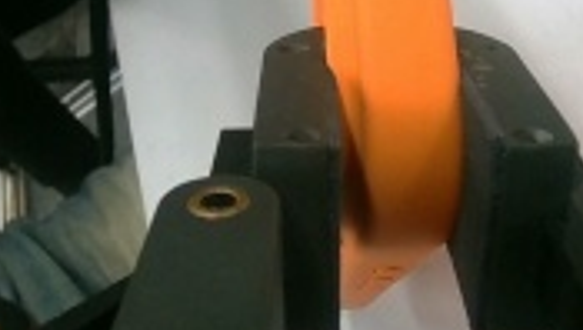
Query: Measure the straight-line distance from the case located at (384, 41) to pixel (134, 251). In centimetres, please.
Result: around 29.9 cm
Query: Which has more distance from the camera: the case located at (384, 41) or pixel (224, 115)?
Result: pixel (224, 115)
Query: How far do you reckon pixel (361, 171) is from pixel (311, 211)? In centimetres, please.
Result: around 1.7 cm
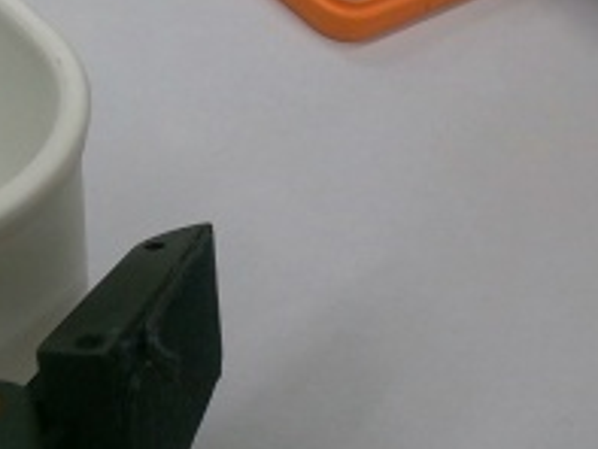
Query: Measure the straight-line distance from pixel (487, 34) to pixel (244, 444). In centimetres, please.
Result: around 20.3 cm
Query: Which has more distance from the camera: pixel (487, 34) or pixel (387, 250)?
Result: pixel (487, 34)
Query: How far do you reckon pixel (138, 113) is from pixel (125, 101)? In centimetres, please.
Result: around 0.7 cm
